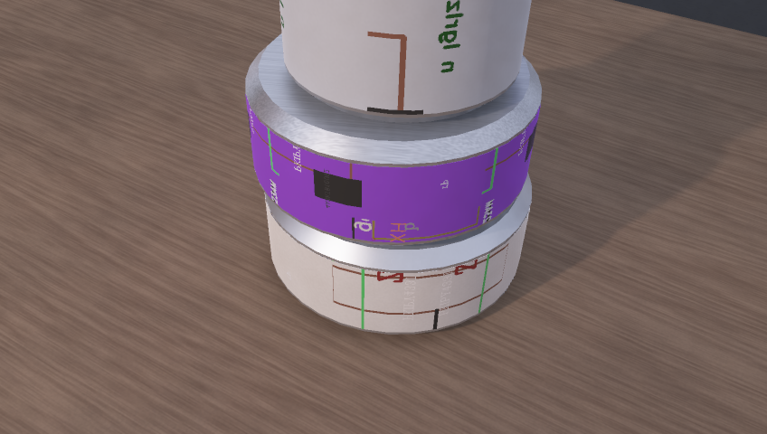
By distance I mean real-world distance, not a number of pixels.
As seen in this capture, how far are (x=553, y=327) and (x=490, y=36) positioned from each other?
0.322 ft

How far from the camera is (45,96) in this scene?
31.8 centimetres

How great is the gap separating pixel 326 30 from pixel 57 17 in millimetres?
271

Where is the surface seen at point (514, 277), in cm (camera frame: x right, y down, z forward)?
(4.3, 2.0, 23.3)

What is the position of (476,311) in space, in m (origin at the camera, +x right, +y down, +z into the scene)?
(0.028, 0.029, 0.218)

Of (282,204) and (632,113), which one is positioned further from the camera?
(632,113)

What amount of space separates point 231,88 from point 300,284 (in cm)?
14.3

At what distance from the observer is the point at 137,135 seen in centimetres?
29.7

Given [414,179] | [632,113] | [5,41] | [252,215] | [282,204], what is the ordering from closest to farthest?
[414,179], [282,204], [252,215], [632,113], [5,41]

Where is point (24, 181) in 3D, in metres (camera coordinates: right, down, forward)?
(-0.137, -0.014, 0.272)

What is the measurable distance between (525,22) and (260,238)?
0.393 ft

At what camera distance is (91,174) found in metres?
0.276

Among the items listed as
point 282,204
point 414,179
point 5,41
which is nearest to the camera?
point 414,179

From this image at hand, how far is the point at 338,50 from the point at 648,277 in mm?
137

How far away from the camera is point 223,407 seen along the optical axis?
0.198 metres

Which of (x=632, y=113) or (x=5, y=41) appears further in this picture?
(x=5, y=41)

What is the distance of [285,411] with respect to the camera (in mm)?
197

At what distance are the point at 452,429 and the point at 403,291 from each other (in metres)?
0.040

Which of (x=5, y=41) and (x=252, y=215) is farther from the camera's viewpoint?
(x=5, y=41)

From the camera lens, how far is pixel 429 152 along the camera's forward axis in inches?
6.91

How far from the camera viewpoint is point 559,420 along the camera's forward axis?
7.76 inches

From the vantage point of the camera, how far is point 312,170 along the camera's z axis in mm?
183

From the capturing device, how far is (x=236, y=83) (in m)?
0.330
